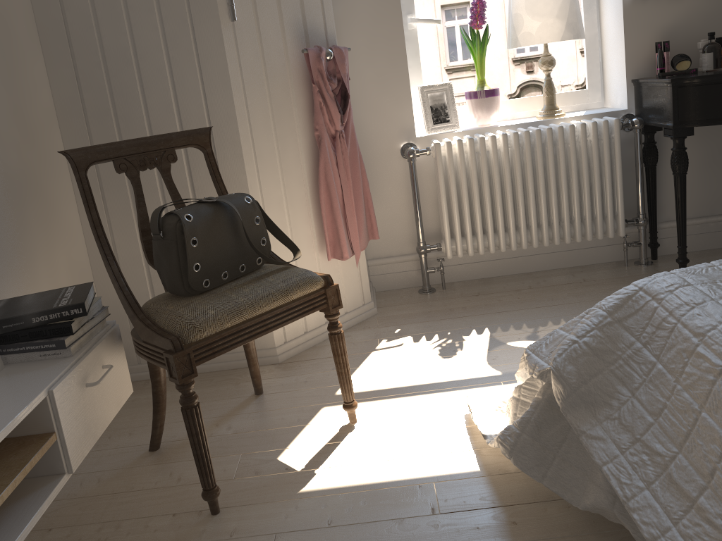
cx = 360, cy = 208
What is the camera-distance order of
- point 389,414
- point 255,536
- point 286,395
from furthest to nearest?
point 286,395, point 389,414, point 255,536

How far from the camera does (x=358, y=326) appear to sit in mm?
2534

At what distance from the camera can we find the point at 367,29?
2.70m

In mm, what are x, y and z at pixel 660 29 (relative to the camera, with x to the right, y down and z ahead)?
(1302, -778, 2706)

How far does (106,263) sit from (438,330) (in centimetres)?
126

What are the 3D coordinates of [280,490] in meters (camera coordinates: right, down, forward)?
(-0.20, 0.71, 1.55)

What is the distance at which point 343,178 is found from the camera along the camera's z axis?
2412 mm

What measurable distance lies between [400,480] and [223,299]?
2.05 feet

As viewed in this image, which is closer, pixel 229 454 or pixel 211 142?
pixel 229 454

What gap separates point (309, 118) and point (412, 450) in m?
1.26

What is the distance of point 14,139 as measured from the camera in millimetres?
1850

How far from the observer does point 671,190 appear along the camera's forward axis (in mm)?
2846

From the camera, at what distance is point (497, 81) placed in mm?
2996

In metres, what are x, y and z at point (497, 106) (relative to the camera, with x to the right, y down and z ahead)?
(0.62, -0.46, 2.82)

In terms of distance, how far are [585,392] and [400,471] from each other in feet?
1.88

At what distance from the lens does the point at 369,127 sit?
110 inches

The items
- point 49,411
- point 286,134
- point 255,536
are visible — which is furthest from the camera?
point 286,134

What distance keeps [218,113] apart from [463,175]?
108 centimetres

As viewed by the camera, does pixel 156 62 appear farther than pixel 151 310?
Yes

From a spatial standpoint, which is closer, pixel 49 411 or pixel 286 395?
pixel 49 411

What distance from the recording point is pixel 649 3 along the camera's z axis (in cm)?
268

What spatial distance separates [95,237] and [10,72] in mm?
627

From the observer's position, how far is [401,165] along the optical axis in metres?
2.82
